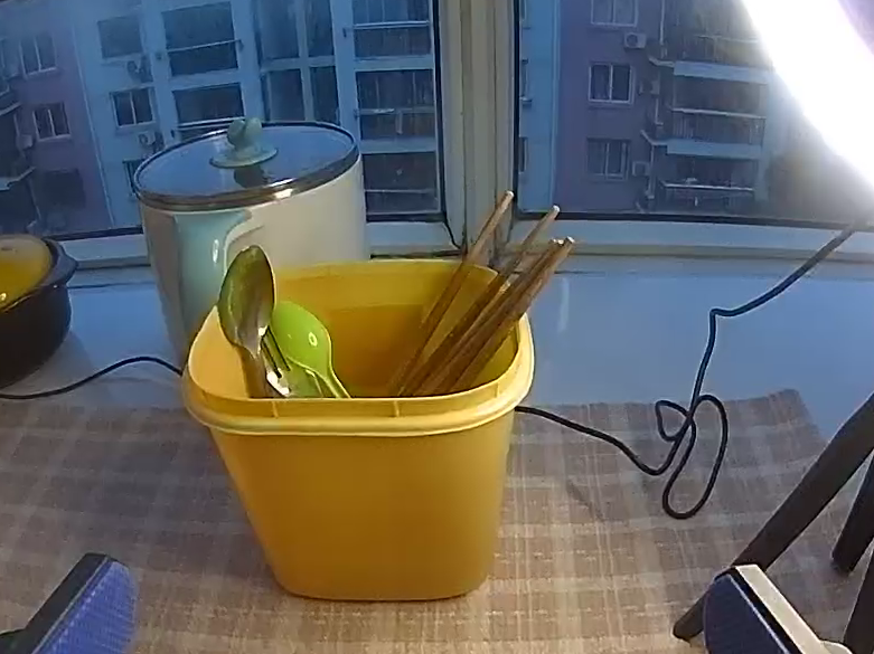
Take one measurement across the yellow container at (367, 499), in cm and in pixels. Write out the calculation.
True span ≈ 16.9 cm
Opposite edges: (358, 263), (358, 599)
Span in the image = 599 − 263 = 336 px
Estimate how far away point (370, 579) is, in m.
0.32
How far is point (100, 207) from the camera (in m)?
0.68
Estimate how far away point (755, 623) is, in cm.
8.2
